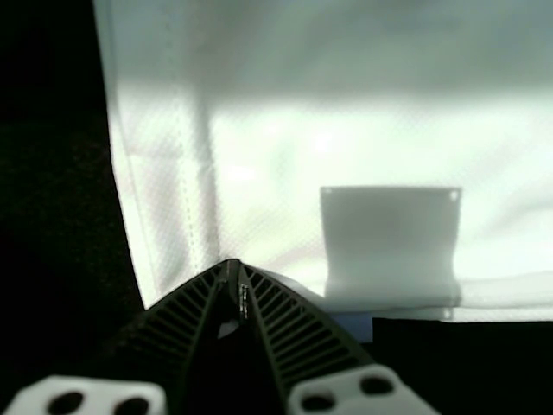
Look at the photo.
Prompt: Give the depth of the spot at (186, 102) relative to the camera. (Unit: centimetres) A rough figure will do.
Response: ~11 cm

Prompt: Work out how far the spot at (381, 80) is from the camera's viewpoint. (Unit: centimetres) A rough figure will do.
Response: ~12 cm

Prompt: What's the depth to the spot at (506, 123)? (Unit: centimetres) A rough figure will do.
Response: ~12 cm

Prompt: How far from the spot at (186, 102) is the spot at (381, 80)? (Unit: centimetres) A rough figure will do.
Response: ~6 cm

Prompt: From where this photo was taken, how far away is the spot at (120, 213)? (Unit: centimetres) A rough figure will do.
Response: ~13 cm

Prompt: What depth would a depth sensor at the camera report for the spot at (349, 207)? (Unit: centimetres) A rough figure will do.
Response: ~12 cm

